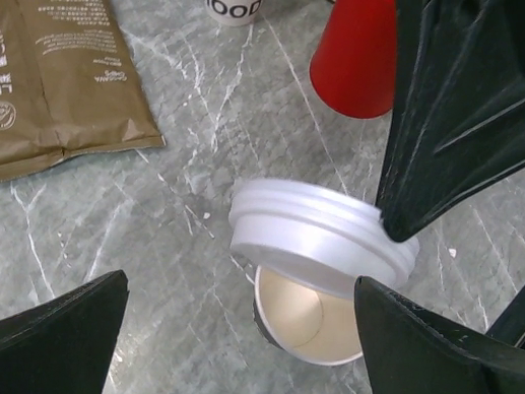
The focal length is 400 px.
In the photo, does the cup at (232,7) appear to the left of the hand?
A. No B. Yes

B

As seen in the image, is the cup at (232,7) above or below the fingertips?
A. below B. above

B

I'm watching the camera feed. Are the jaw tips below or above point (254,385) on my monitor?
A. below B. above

B

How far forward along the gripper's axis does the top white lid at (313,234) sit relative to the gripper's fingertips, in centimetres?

1.9 centimetres

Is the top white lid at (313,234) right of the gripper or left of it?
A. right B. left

A

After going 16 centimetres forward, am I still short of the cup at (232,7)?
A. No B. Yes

B

